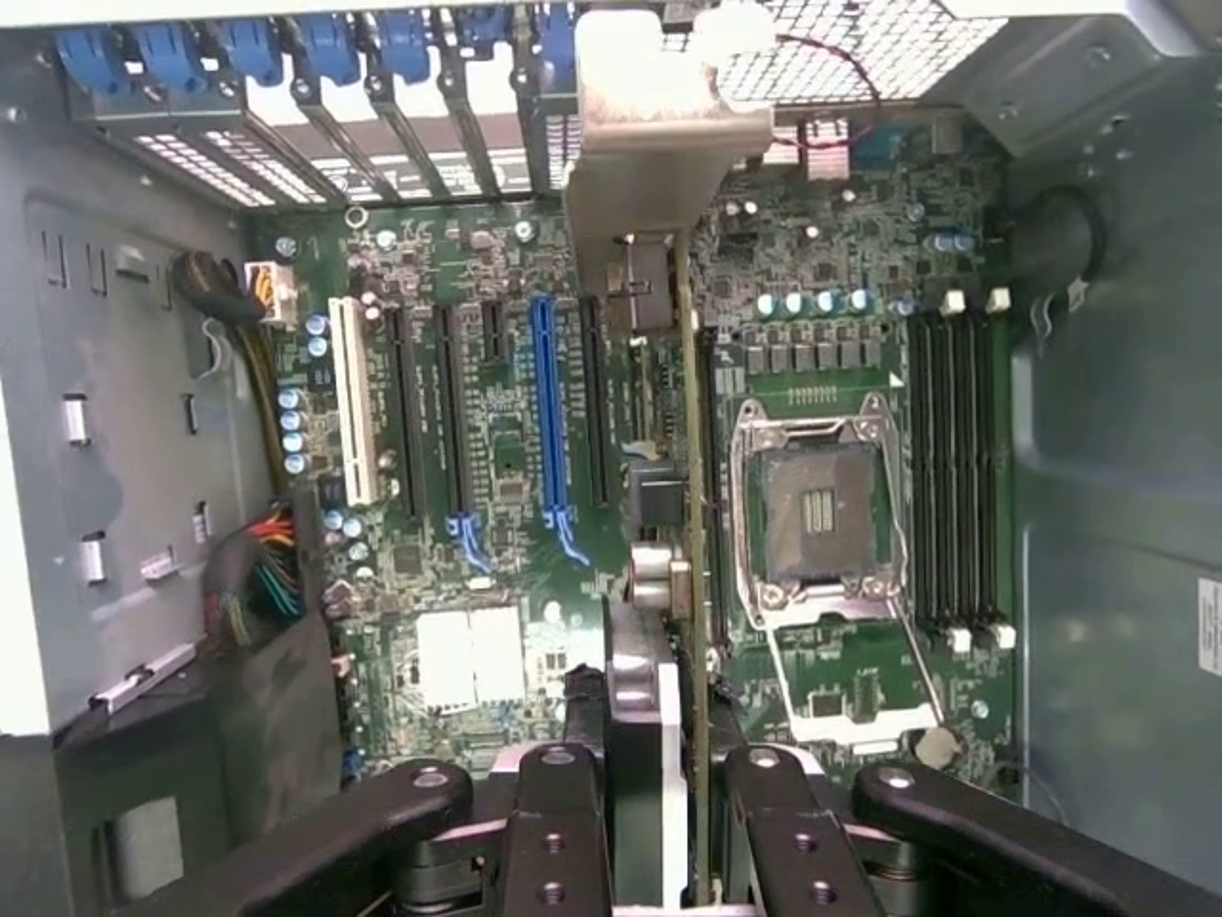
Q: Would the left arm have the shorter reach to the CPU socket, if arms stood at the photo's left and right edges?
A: no
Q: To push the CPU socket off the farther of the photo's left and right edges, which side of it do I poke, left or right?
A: right
